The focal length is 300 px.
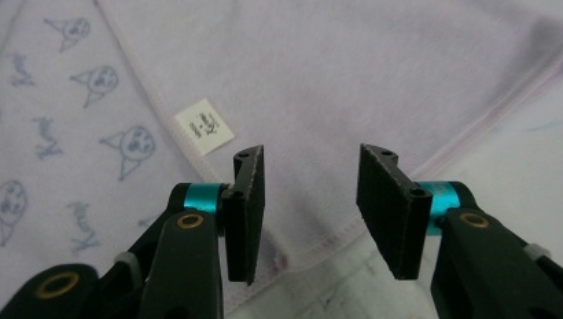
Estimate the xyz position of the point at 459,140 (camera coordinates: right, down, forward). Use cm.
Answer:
(8.4, -0.9, 14.0)

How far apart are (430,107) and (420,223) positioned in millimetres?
97

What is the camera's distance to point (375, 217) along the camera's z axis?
3.52 inches

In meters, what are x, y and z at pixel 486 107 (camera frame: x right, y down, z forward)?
(0.101, -0.025, 0.146)

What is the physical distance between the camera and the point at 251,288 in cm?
12.0

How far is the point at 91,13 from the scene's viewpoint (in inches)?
7.76

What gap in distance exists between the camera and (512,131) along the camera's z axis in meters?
0.140

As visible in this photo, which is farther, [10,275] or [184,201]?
[10,275]

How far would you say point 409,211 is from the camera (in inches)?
2.78

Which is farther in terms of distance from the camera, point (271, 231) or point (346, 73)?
point (346, 73)

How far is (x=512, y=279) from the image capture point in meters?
0.051

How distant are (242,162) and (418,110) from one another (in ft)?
0.333

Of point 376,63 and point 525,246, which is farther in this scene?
point 376,63

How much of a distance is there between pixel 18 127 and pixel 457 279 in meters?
0.212

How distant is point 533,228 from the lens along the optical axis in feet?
0.401

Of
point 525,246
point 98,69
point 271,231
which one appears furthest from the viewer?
point 98,69

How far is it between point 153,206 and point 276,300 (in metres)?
0.069

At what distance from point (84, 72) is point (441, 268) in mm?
202

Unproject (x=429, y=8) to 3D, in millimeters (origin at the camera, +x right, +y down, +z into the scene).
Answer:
(87, -88, 174)

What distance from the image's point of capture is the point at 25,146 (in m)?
0.157

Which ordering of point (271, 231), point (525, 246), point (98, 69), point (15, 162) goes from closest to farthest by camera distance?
point (525, 246)
point (271, 231)
point (15, 162)
point (98, 69)

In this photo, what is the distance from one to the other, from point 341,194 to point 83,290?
0.339ft

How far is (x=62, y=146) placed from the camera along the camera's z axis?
155 millimetres
